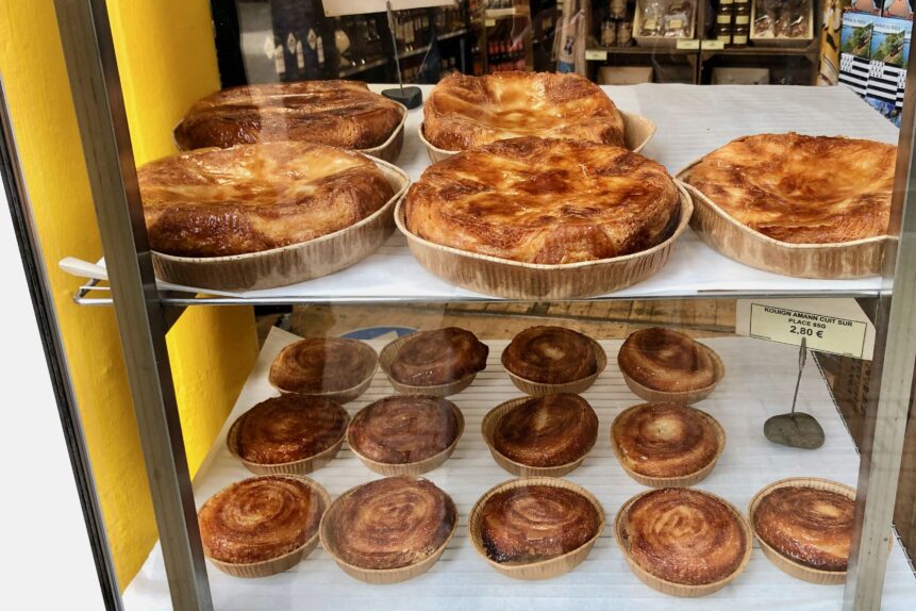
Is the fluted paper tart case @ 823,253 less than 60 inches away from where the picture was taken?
Yes.
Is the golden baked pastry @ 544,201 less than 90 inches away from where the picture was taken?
Yes.
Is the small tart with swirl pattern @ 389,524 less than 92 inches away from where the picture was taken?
Yes.
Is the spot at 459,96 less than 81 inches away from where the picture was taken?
Yes.
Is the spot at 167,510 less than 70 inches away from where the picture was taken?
Yes.
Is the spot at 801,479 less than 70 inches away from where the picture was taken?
Yes.
